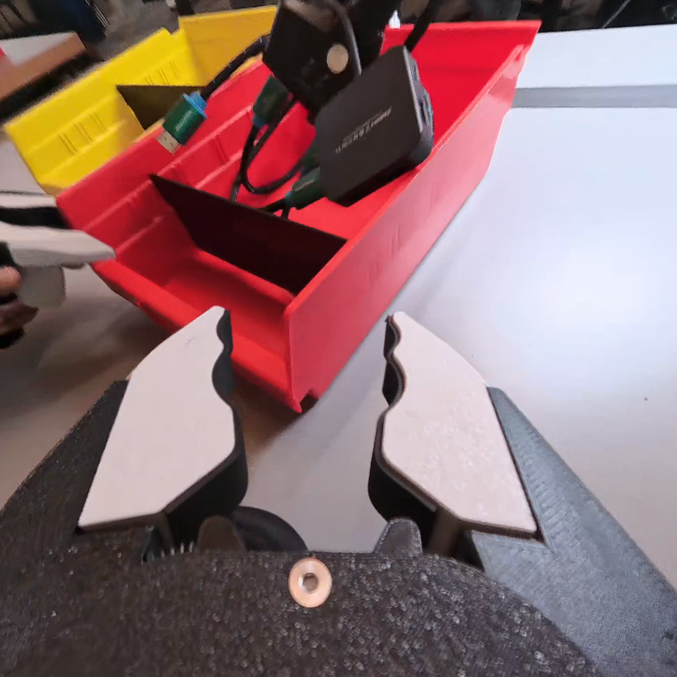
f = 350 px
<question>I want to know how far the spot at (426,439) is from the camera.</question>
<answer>0.078 metres.</answer>
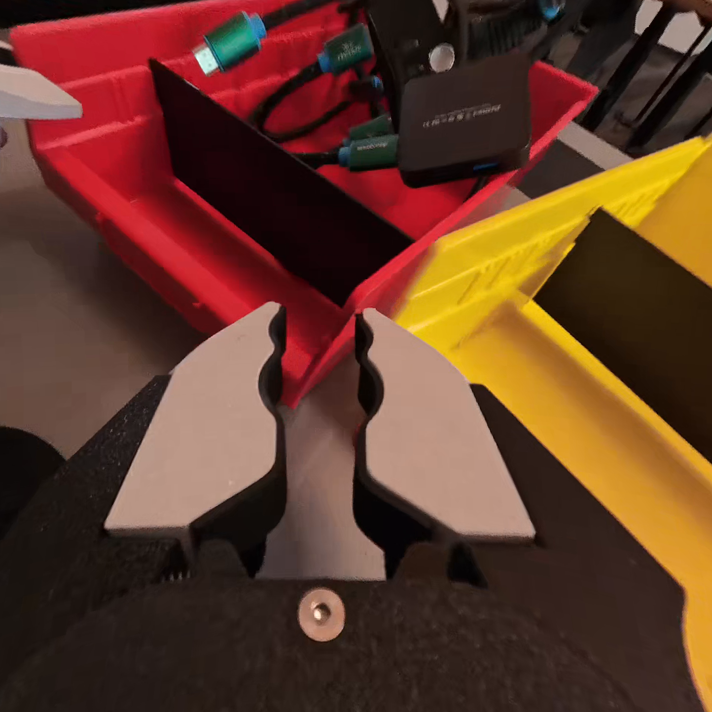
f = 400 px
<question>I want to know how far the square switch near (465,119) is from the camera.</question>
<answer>0.190 metres.</answer>
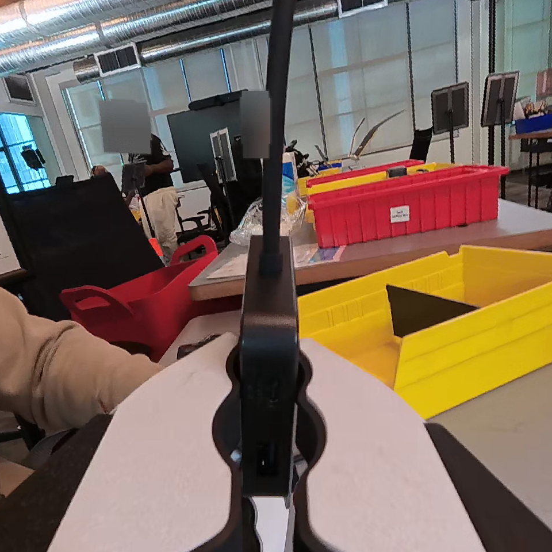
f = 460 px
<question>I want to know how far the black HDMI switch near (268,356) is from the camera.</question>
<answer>0.101 metres.</answer>
